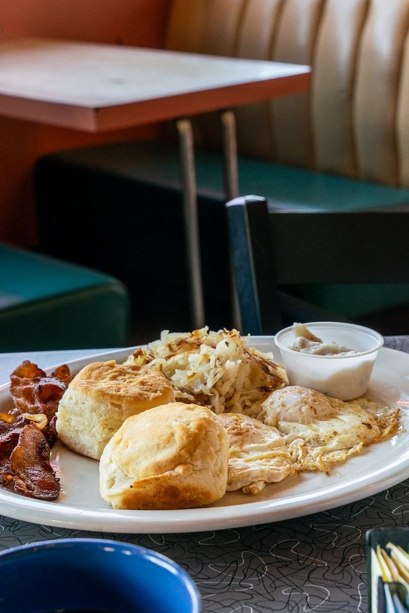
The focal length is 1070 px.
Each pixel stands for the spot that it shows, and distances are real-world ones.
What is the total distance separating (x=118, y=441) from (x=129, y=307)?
2712 mm

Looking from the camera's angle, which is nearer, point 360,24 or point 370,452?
point 370,452

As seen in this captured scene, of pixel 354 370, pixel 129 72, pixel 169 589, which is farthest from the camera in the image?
pixel 129 72

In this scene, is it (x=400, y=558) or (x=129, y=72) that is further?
(x=129, y=72)

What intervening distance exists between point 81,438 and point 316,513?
0.20m

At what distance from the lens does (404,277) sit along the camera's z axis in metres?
1.50

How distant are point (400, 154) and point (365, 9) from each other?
0.47m

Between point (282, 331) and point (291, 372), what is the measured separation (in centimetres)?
5

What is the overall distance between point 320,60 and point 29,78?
116 centimetres

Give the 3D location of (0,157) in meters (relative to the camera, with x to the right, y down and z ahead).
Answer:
(-0.68, -0.50, 3.55)

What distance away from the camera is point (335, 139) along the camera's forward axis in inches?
134

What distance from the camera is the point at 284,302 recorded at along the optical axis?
149 centimetres

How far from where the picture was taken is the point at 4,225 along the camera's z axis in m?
3.67

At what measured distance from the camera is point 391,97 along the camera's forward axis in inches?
125

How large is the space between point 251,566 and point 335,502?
75 mm

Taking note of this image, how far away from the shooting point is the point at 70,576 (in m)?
0.60

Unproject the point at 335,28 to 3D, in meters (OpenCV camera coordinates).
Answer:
(0.42, -0.88, 3.31)

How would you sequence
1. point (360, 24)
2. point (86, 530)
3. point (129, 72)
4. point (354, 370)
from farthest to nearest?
point (360, 24)
point (129, 72)
point (354, 370)
point (86, 530)

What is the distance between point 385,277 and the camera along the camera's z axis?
150cm

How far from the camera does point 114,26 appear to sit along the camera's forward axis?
3814 mm

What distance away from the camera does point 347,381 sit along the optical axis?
964 millimetres

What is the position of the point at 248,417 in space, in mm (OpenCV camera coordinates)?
(39, 96, 937)

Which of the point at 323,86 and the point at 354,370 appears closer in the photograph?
the point at 354,370
